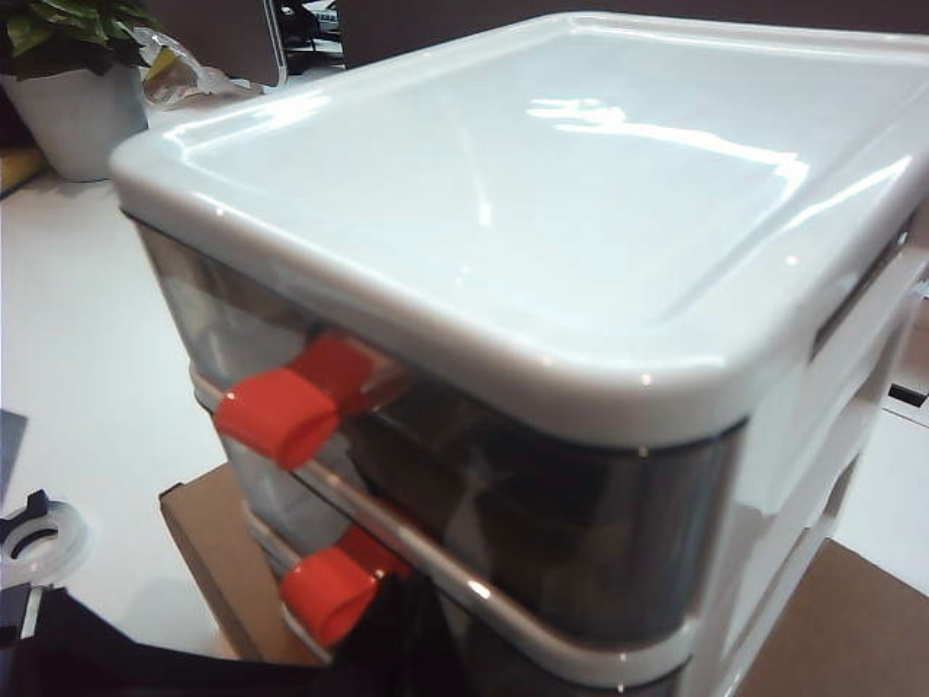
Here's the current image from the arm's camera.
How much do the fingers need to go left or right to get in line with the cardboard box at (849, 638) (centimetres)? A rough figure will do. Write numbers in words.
right by twelve centimetres
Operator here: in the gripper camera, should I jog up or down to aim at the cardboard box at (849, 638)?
down
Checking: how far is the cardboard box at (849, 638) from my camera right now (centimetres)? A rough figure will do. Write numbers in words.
twenty centimetres
